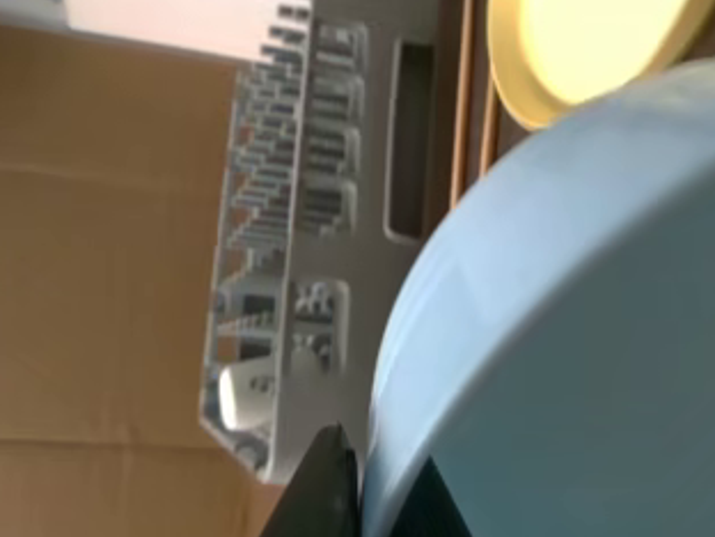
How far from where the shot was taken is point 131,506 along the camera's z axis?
3.570 ft

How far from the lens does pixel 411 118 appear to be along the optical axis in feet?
1.749

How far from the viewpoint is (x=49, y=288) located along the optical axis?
3.553ft

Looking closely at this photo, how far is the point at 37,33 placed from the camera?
111.1cm

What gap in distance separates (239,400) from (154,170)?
1.908 feet

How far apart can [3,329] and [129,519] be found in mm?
325

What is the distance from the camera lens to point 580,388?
0.125m

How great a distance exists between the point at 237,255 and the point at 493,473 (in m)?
0.869

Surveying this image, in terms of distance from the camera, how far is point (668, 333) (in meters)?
0.124

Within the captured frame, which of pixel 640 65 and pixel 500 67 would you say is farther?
pixel 500 67

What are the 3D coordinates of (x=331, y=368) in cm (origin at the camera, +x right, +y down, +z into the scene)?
(-1.7, 6.5, 49.9)

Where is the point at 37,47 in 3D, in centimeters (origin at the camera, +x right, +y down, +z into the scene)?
(-48.7, -33.8, 111.0)

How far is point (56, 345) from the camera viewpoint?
42.49 inches

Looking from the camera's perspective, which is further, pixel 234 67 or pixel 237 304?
pixel 234 67

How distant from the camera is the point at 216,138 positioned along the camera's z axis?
116.4 cm

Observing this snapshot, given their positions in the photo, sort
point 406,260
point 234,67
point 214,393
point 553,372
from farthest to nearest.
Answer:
point 234,67 → point 214,393 → point 406,260 → point 553,372

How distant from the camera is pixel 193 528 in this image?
3.636 ft

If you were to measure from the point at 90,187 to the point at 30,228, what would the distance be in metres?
0.103

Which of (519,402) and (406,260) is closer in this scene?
(519,402)

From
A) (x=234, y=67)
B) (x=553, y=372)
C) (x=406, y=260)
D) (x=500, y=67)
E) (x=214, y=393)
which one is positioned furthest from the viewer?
(x=234, y=67)

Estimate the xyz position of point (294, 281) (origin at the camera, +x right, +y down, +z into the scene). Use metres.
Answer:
(-0.042, 0.008, 0.497)

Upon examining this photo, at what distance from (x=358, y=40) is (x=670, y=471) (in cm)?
44.9

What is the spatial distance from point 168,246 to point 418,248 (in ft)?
2.280
